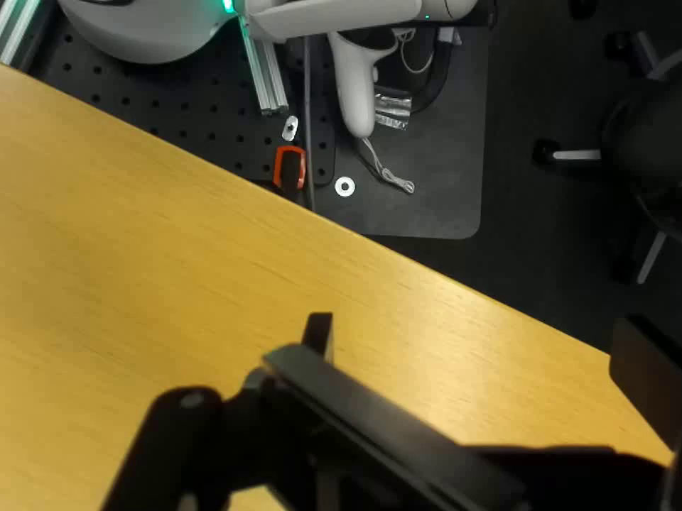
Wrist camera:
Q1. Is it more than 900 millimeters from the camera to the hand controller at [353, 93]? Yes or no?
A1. no

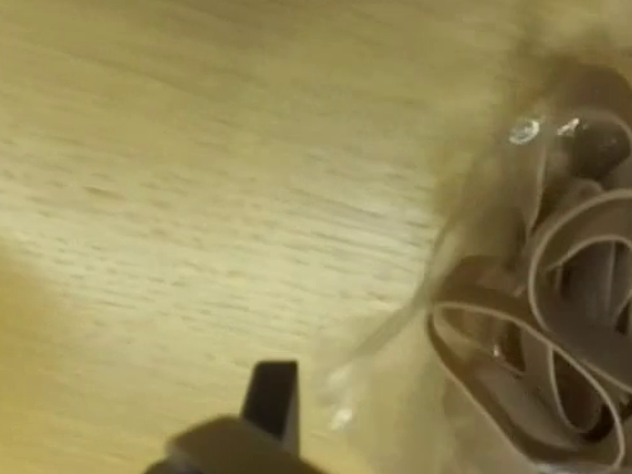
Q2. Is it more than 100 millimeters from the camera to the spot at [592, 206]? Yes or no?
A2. yes

